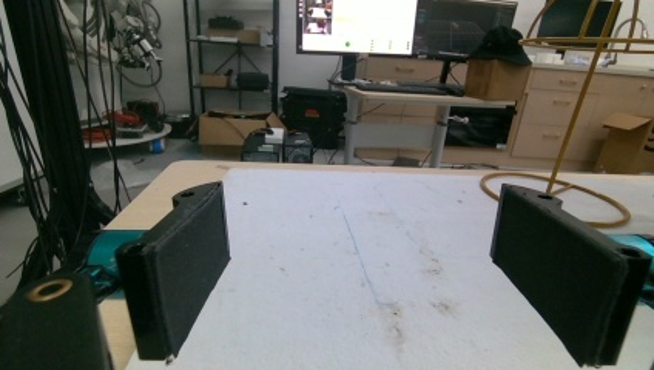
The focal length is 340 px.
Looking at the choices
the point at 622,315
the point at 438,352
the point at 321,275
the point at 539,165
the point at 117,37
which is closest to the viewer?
the point at 622,315

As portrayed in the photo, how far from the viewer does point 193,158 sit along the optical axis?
2.546 metres

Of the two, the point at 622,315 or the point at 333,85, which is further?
the point at 333,85

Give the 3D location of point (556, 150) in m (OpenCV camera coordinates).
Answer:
(1.958, -0.299, 2.845)

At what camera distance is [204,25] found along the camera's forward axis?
3039 millimetres

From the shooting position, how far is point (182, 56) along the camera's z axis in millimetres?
3028

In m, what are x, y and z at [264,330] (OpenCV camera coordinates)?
(-0.037, 0.087, 0.199)

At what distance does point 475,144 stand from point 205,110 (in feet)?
8.179

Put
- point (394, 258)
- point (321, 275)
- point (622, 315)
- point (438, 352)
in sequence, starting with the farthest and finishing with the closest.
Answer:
point (394, 258)
point (321, 275)
point (438, 352)
point (622, 315)

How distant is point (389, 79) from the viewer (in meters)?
2.629

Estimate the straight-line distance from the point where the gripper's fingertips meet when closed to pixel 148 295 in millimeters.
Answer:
69

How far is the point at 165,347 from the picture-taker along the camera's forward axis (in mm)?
65

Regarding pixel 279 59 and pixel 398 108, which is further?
pixel 279 59

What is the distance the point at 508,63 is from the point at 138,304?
71.73 inches

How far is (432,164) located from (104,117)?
2.431 m

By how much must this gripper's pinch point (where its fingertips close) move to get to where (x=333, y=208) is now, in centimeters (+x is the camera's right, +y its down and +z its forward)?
(-0.2, 1.8, 24.7)

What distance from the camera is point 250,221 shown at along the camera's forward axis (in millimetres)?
325

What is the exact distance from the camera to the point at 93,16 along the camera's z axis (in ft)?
7.535

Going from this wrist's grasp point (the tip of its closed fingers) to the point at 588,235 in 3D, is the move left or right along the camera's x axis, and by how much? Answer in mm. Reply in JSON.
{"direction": "right", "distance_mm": 47}

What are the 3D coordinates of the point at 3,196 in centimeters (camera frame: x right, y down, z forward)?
(-172.1, 6.0, 177.1)

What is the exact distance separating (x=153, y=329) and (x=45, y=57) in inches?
47.49

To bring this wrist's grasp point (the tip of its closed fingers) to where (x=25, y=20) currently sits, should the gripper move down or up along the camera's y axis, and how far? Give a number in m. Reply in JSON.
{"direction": "up", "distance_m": 0.441}

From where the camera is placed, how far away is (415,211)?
0.367 meters

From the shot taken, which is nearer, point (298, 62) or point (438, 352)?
point (438, 352)

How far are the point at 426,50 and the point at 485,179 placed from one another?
1.654 meters

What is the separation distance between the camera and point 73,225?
996mm

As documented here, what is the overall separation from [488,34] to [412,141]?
0.719m
